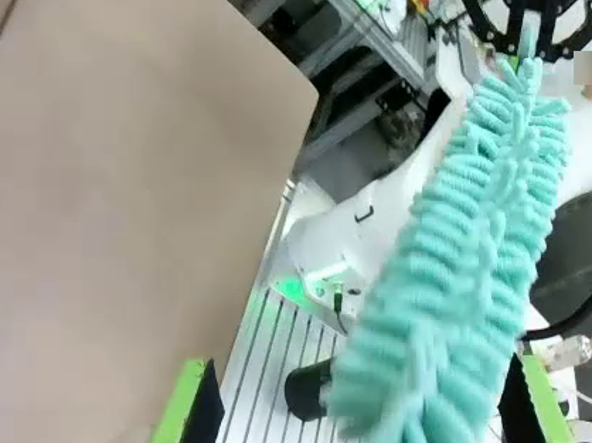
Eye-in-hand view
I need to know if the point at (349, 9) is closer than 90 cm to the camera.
Nope.

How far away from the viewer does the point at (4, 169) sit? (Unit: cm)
40.9 cm.

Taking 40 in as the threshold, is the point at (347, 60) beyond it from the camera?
Yep.

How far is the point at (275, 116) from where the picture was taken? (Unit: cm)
73.2 cm.

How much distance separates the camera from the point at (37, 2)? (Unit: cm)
50.2 cm.

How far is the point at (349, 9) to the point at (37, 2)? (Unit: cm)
136.4 cm.

